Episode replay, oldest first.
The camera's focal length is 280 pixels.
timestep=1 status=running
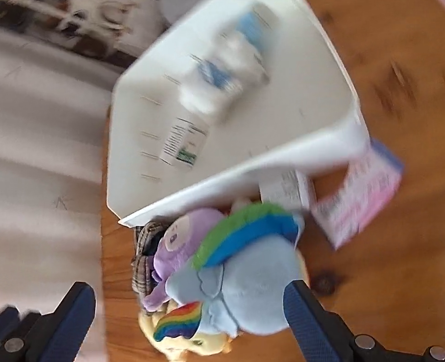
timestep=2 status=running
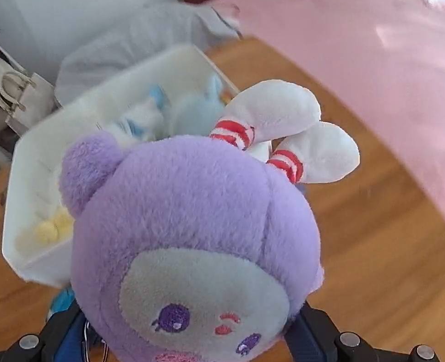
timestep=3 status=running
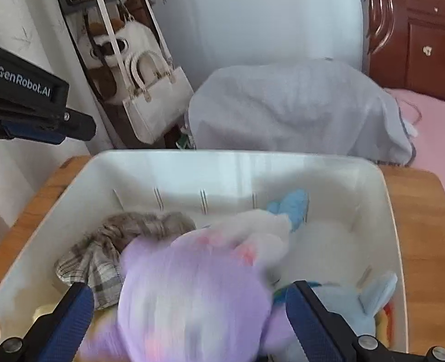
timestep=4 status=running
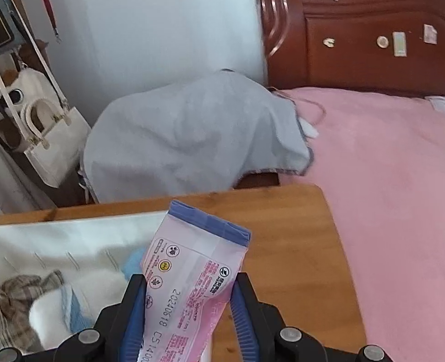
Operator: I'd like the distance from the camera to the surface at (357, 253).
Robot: 0.434 metres
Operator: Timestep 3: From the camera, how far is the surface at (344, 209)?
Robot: 0.273 metres
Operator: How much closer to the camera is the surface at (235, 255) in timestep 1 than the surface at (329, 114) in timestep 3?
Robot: 0.385 metres
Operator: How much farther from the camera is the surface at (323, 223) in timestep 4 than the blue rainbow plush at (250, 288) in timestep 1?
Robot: 0.146 metres
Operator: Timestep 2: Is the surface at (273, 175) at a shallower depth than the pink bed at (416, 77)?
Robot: yes
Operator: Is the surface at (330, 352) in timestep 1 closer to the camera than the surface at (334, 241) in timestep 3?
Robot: yes
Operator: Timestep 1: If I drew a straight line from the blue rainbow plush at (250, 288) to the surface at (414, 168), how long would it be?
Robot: 0.168 metres
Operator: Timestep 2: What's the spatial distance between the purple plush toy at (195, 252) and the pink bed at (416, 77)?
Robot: 0.712 metres
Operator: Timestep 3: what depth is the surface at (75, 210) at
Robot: 0.276 metres
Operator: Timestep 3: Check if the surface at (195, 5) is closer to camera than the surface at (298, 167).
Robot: no
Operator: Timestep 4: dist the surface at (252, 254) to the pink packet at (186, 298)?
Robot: 0.226 metres
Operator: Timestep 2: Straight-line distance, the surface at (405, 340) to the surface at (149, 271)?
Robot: 0.250 metres
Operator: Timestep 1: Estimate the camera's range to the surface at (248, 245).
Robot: 0.213 metres
